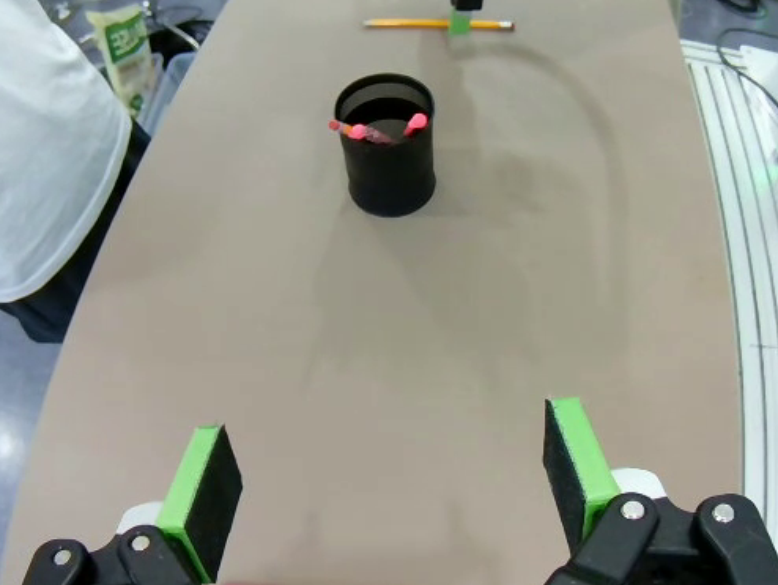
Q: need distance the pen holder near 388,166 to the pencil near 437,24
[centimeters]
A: ~29.3 centimeters.
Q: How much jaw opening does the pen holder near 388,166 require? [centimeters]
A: ~7.3 centimeters.
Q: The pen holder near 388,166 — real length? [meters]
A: ~0.127 meters.
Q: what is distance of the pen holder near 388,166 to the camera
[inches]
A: ~17.9 inches.
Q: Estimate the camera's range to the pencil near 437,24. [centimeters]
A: ~64.7 centimeters.
